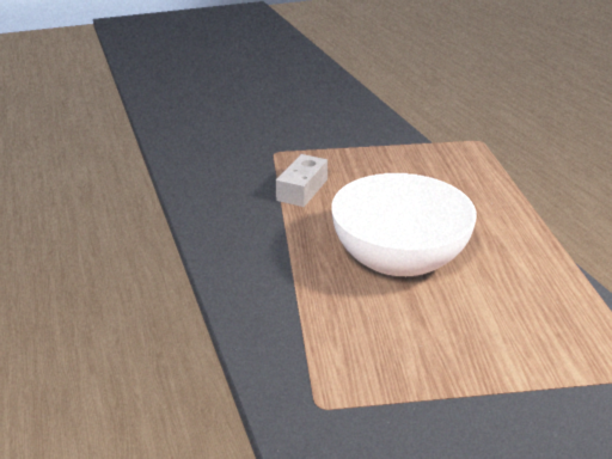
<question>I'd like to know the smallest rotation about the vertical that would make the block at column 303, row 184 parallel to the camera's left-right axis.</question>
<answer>around 66°</answer>
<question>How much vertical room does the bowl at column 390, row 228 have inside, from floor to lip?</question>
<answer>around 7.5 centimeters</answer>
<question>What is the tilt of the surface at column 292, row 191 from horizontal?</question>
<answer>around 90°</answer>
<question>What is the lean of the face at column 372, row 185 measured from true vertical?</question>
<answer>around 8°</answer>
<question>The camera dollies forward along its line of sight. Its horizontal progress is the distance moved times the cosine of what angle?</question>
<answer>around 34°</answer>
